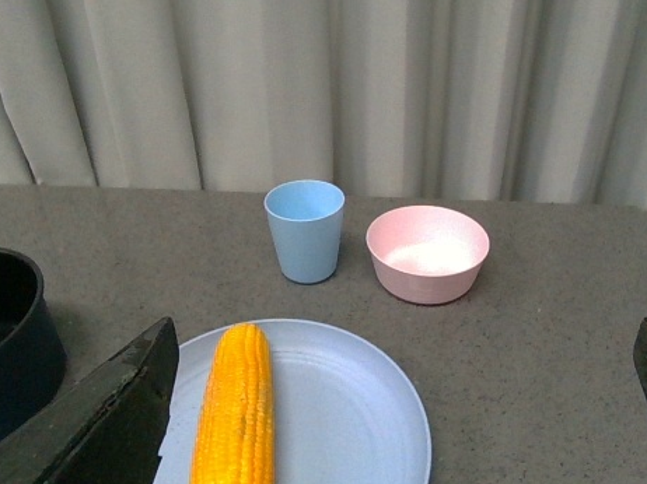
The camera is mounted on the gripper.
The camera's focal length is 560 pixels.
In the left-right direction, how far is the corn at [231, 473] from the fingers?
left: 78 mm
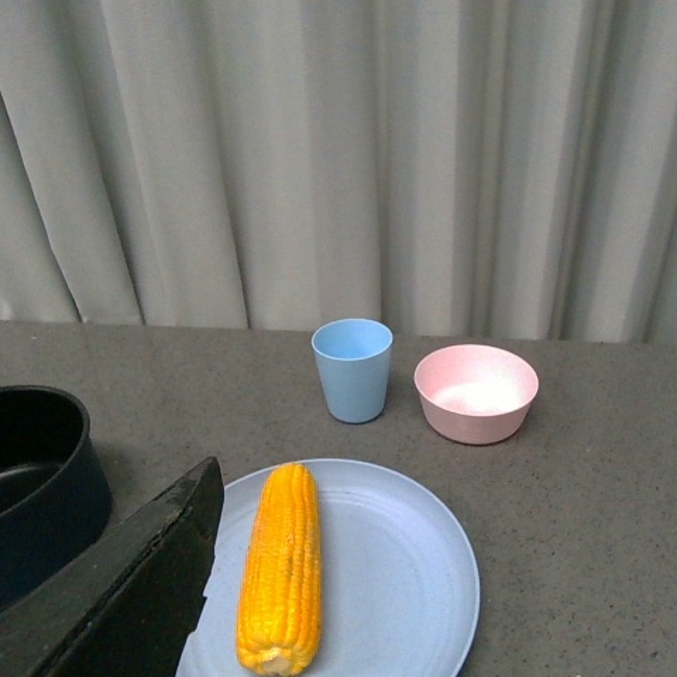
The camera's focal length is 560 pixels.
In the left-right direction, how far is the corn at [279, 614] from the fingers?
left: 77 mm
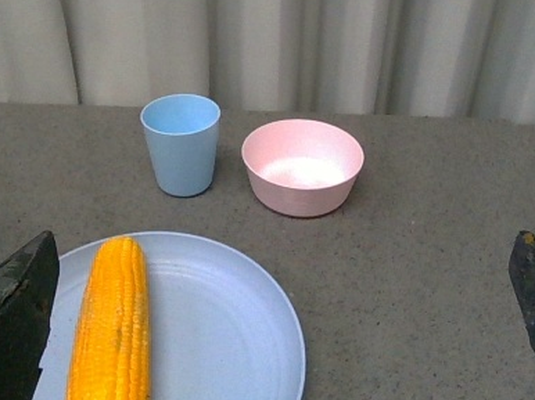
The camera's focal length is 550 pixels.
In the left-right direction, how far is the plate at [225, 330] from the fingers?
left: 11 mm
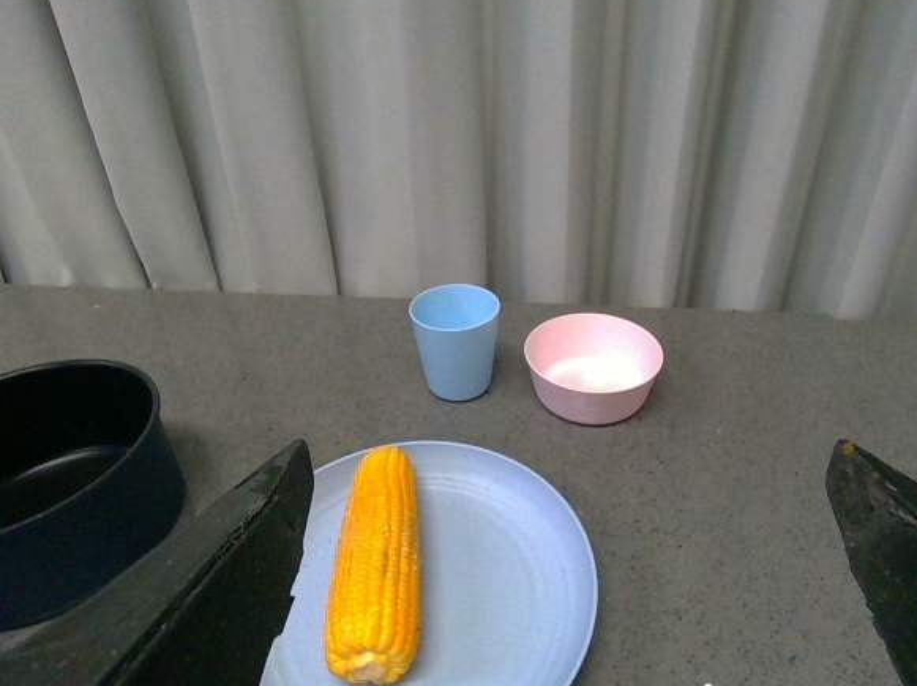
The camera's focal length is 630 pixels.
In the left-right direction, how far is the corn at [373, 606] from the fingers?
left: 79 mm
